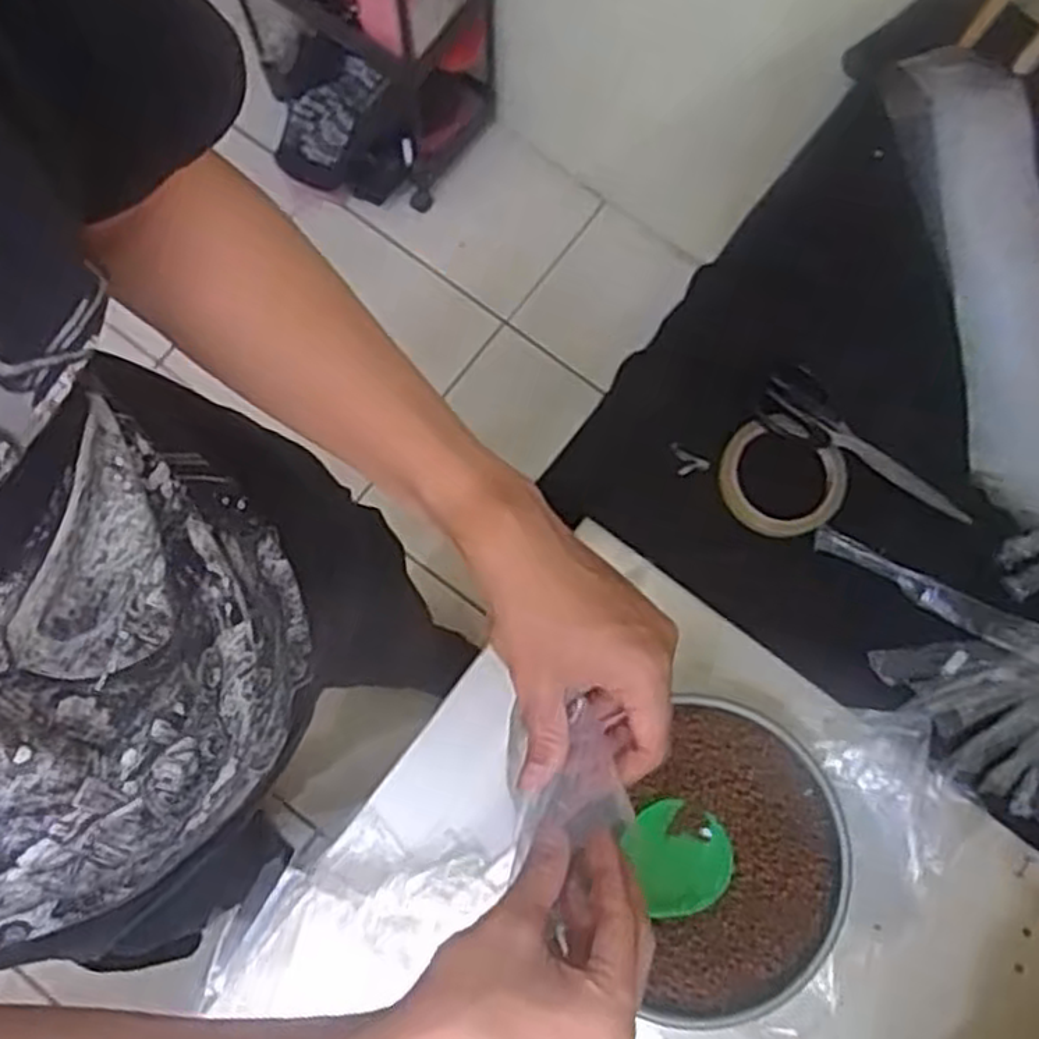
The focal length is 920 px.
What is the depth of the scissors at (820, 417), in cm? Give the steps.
Edge pixels: (788, 366), (968, 525)
Actual size across the line of sight ≈ 18.7 cm
Size in the image = √((968 - 788)² + (525 - 366)²) = 240 px
Depth = focal length × actual size / size in the image = 920 × 18.7 / 240 = 71.7 cm
